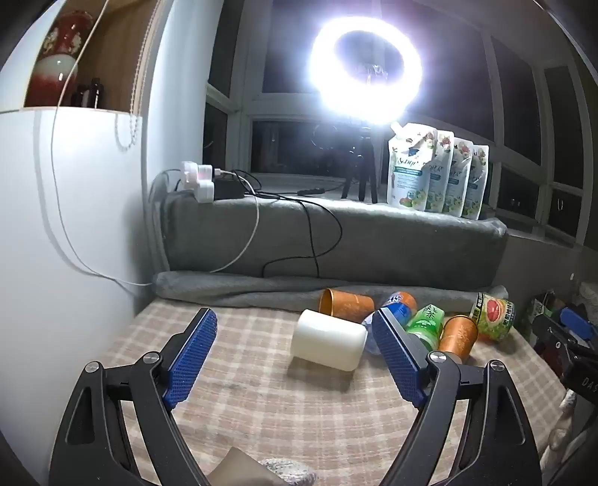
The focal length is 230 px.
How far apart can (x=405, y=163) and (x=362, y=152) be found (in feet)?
0.438

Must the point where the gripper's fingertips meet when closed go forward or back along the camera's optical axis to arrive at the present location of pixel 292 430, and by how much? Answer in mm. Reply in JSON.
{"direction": "forward", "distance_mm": 73}

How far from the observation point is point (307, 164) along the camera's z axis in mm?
1146

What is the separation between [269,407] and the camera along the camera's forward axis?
23.2cm

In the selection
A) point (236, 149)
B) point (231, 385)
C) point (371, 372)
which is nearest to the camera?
point (231, 385)

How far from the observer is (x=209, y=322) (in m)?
0.106

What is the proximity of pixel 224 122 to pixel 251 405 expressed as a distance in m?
1.127

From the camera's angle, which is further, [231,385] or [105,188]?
[105,188]

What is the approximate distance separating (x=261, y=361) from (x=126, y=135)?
48.1 cm

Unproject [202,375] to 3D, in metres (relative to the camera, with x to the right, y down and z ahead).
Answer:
(-0.127, 0.175, 0.265)

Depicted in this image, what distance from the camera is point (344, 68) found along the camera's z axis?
0.400 m

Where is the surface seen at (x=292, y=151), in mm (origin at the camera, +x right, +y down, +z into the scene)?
(-12, -500, 1122)

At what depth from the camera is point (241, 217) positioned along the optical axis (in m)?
0.423

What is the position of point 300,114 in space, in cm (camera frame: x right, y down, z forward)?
(2.9, -65.7, 99.6)

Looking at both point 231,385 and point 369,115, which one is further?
point 369,115

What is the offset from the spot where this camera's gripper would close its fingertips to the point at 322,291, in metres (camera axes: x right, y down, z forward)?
(0.052, 0.045, 0.294)

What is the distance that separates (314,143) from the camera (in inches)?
43.08

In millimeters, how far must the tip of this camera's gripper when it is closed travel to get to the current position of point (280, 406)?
193

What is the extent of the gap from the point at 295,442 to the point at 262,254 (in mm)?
334

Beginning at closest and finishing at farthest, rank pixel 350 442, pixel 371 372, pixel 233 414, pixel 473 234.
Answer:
1. pixel 350 442
2. pixel 233 414
3. pixel 371 372
4. pixel 473 234

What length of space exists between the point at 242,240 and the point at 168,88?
1.429ft

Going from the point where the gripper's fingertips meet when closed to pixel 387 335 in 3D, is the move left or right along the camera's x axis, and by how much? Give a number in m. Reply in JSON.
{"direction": "right", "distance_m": 0.042}

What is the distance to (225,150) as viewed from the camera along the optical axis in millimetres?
1019

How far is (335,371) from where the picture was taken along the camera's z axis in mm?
297

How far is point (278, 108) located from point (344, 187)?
2.478ft

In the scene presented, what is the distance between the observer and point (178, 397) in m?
0.062

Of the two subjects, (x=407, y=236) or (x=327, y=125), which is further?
(x=327, y=125)
